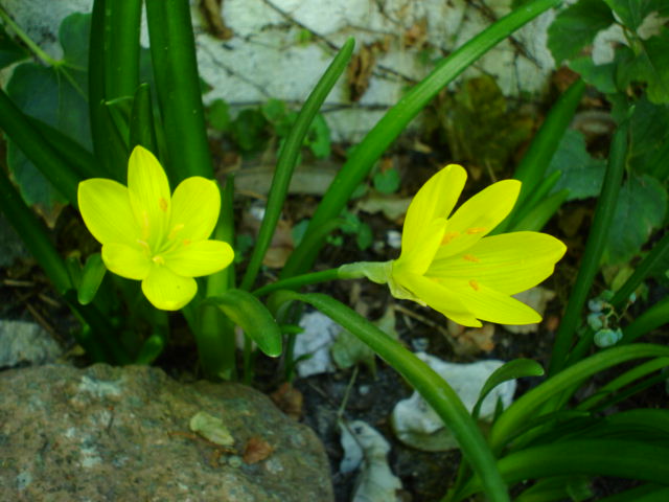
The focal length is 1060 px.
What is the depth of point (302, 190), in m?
0.57
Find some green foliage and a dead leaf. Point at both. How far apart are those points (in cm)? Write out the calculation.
Green foliage: at (51, 108), depth: about 46.8 cm
Dead leaf: at (362, 70), depth: about 57.6 cm
Gap across the image: about 14.4 cm
Depth gap = 57.6 - 46.8 = 10.8 cm
Total distance = sqrt(gap across the image^2 + depth gap^2) = sqrt(14.4^2 + 10.8^2) = 18.0 cm
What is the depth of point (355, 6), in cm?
55.7
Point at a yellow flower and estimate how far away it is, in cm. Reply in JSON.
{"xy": [465, 254], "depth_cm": 39.2}
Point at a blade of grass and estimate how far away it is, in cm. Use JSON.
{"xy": [593, 248], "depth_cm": 44.1}
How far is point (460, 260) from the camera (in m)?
0.39
